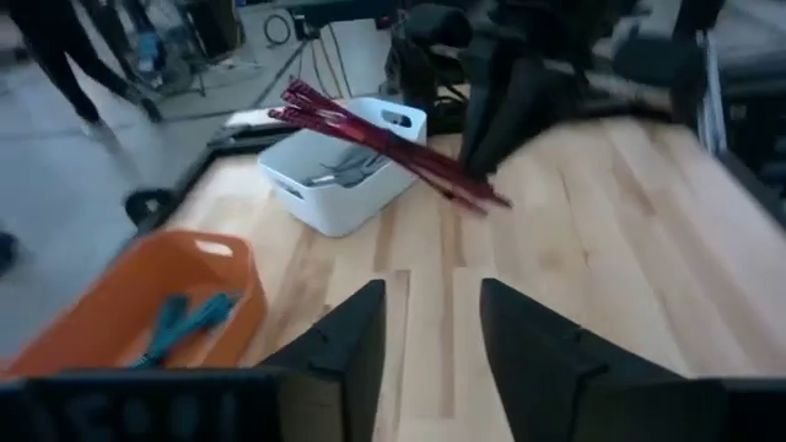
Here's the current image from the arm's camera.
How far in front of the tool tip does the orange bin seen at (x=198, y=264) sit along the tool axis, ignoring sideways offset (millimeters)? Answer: About 295mm, forward only.
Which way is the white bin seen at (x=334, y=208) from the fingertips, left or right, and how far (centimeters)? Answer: Something like 8.1cm to the left.
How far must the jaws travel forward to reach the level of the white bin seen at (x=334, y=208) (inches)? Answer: Roughly 13.0in.
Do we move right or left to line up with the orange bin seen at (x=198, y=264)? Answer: It's left for the orange bin seen at (x=198, y=264).
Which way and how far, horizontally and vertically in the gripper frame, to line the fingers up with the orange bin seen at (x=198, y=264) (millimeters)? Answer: It's 228mm to the left and 134mm down.
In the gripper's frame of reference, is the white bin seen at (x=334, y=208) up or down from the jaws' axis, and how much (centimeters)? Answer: It's 8.0cm down in the gripper's frame.
